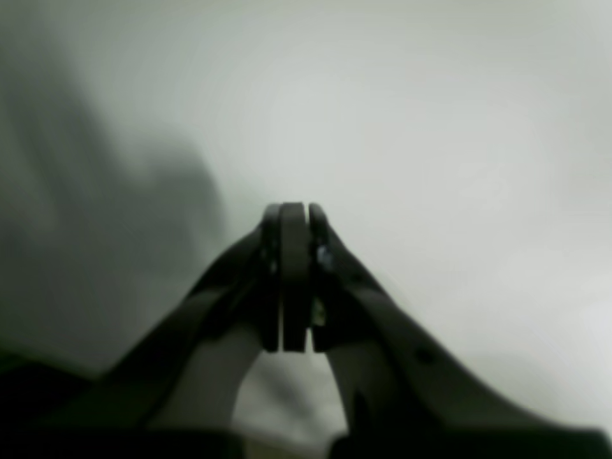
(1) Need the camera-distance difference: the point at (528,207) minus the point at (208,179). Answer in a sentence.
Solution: That's about -4.5 cm.
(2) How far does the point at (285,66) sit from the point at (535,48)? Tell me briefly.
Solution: Somewhere around 12.6 cm.
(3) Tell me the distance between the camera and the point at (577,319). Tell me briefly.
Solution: About 16.7 cm.
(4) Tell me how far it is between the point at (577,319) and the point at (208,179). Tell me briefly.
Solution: Somewhere around 20.9 cm.
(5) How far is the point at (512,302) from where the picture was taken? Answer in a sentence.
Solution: Its depth is about 17.4 cm.
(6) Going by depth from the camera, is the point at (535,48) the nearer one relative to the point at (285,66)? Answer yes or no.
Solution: yes
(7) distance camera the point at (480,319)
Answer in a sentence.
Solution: It's roughly 17.8 cm from the lens.
